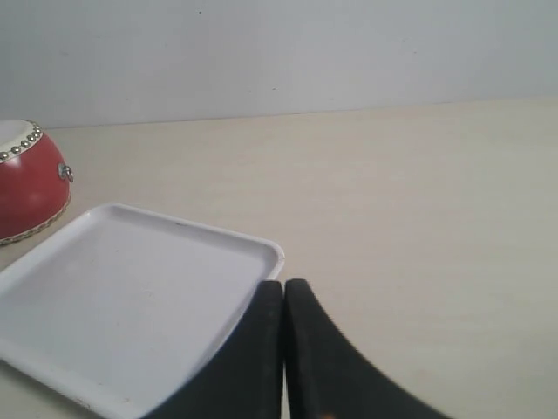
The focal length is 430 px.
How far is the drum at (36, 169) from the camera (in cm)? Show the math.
True span ≈ 12.1 cm
Edge pixels: (36, 124), (36, 232)
Apparent span = 232 − 124 = 108 px
Distance from the camera = focal length × true span / apparent span = 430 × 12.1 / 108 = 48.2 cm
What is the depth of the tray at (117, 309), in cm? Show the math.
True span ≈ 20.2 cm
Edge pixels: (49, 386), (182, 220)
Apparent span = √((182 − 49)² + (386 − 220)²) = 213 px
Distance from the camera = focal length × true span / apparent span = 430 × 20.2 / 213 = 40.8 cm
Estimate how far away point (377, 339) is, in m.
0.325
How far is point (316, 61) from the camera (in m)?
0.640
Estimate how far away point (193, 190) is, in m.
0.530
